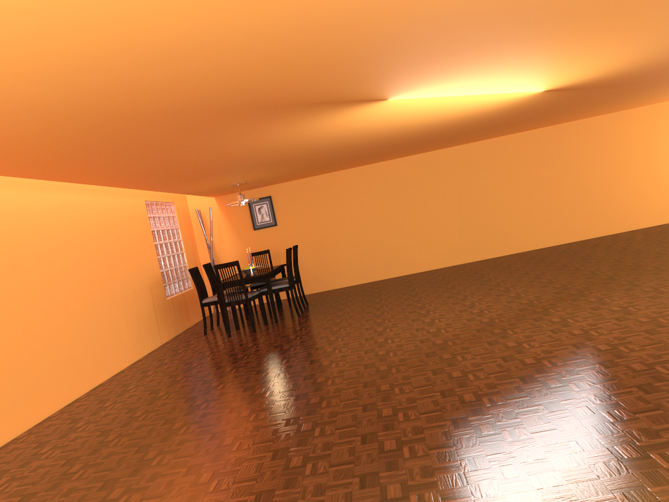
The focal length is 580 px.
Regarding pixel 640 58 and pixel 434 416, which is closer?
pixel 434 416

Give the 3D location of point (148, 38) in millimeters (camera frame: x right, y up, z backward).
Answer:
(-607, 695, -1892)

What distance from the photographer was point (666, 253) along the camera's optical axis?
5.91 meters

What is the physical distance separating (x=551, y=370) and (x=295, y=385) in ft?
5.26

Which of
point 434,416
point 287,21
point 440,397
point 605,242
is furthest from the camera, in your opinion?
point 605,242

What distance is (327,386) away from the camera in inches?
143

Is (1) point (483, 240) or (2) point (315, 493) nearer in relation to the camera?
(2) point (315, 493)

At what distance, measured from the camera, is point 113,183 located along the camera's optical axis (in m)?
5.04

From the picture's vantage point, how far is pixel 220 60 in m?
2.27

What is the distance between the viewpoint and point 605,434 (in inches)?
87.3

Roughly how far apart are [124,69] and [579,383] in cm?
245

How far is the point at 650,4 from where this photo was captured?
109 inches

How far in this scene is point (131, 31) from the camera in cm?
181

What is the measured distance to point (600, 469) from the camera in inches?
77.5

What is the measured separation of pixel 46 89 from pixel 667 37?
11.8 ft

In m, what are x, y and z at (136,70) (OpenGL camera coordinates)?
(-0.75, 0.68, -2.19)

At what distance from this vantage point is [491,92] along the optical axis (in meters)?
4.36

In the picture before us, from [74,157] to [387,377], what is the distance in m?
2.37

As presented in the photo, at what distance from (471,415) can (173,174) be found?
3.65 meters

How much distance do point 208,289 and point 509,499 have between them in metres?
7.37

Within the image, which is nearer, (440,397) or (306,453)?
(306,453)

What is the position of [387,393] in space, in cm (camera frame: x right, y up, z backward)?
(30, -80, -326)

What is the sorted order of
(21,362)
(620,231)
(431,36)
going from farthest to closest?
1. (620,231)
2. (21,362)
3. (431,36)
